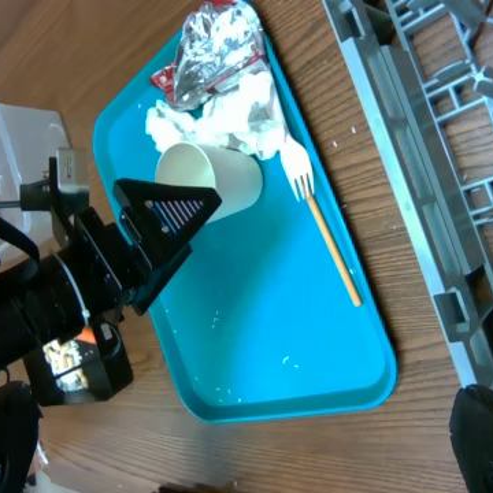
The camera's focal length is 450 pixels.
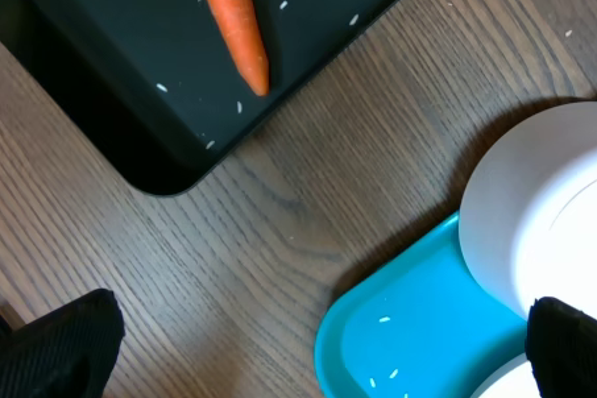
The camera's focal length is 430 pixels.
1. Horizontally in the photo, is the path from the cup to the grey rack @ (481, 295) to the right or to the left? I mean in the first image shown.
right
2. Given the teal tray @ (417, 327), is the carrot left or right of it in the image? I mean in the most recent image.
left
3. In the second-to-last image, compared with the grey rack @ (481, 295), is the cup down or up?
up
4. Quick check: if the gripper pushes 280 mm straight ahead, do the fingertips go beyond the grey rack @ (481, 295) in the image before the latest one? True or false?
true
